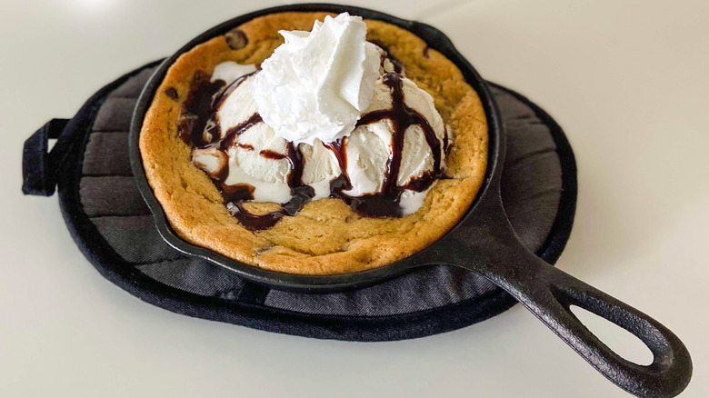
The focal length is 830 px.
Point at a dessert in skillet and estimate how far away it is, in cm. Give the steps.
Location: (314, 144)
Edge pixels: (140, 144), (486, 144)
Apparent span = 486 − 140 = 346 px
Real span ≈ 15.3 cm
Depth = focal length × real span ÷ apparent span = 830 × 15.3 ÷ 346 = 36.7 cm
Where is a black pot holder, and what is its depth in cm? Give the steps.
Location: (250, 303)
Edge pixels: (23, 189), (559, 253)
Apparent span = √((559 − 23)² + (253 − 189)²) = 540 px
Real span ≈ 24.4 cm
Depth = focal length × real span ÷ apparent span = 830 × 24.4 ÷ 540 = 37.5 cm
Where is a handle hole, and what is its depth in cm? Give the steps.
Location: (614, 337)
Edge pixels: (570, 306), (652, 362)
Apparent span = √((652 − 570)² + (362 − 306)²) = 99 px
Real span ≈ 4.3 cm
Depth = focal length × real span ÷ apparent span = 830 × 4.3 ÷ 99 = 36.1 cm
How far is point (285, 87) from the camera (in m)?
0.350
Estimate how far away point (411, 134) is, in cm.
36.5
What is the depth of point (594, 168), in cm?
42.3
